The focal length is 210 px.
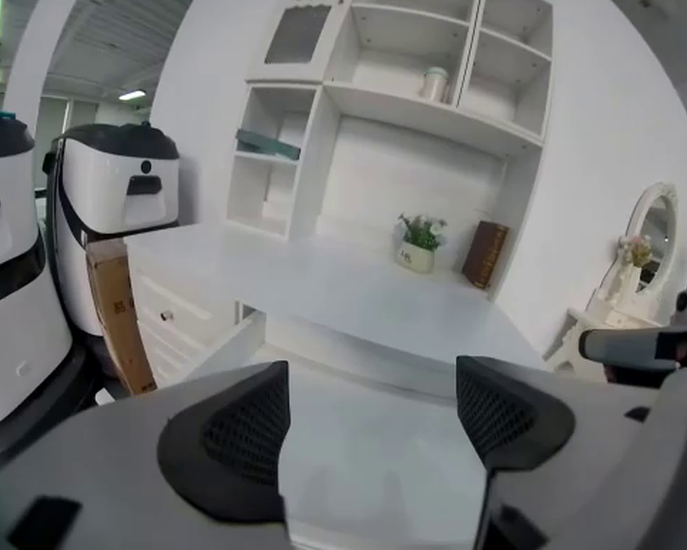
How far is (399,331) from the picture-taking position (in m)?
0.37

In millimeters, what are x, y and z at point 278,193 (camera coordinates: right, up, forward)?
(-292, 355, 905)

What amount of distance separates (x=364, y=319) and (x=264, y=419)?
0.32 m

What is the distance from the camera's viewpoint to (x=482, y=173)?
2.170 ft

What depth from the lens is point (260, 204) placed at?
0.90 m

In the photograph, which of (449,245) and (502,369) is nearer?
(502,369)

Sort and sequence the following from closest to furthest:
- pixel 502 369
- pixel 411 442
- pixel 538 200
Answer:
pixel 502 369 < pixel 411 442 < pixel 538 200

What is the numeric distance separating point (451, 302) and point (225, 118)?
1.27m

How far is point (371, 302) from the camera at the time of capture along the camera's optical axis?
449 mm

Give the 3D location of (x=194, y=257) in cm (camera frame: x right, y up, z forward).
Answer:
(-34.4, 3.6, 45.8)

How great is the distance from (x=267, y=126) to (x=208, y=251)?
56.8 centimetres

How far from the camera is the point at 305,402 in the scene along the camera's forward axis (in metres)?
0.34

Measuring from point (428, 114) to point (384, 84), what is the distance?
30.8 cm

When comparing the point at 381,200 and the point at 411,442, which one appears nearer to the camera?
the point at 411,442

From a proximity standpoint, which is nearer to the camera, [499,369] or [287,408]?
[499,369]

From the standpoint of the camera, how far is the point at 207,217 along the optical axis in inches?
42.08

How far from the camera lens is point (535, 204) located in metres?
0.63

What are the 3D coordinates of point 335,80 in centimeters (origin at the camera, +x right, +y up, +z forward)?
(-4.9, 64.2, 56.1)

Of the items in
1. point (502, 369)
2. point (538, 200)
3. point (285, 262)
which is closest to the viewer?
point (502, 369)

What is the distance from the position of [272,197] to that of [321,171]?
0.28m

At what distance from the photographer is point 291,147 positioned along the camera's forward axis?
0.60 meters

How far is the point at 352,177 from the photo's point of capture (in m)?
0.81

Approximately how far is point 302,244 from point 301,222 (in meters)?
0.09
